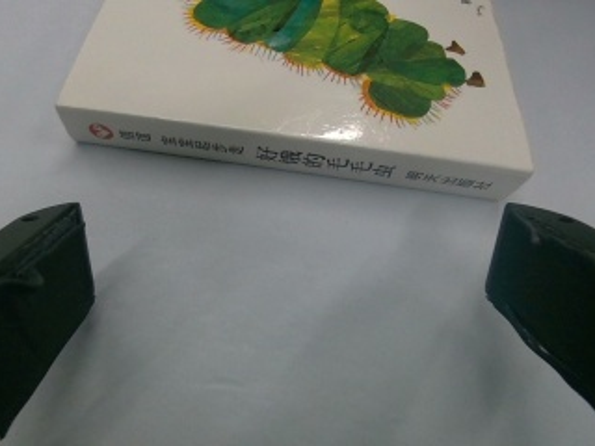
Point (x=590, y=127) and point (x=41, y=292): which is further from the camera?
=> point (x=590, y=127)
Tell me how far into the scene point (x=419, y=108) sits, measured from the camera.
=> about 126 millimeters
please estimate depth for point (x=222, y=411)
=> about 92 millimeters
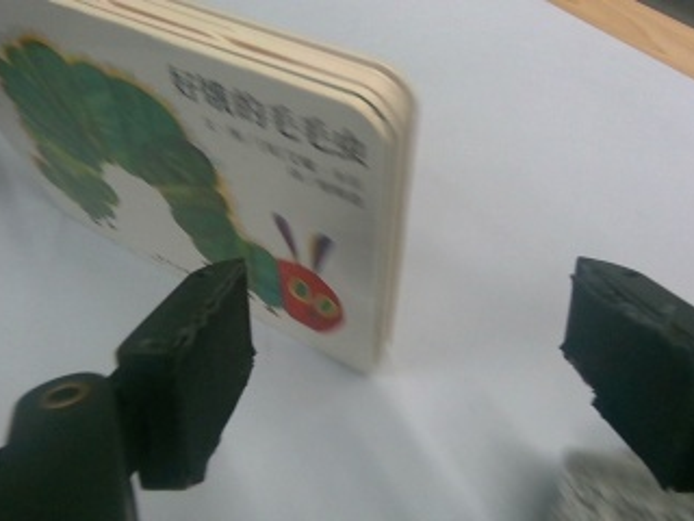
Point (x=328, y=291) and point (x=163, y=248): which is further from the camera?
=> point (x=163, y=248)
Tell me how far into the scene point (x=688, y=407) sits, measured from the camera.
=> about 66 millimeters
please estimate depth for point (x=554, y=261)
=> about 216 millimeters
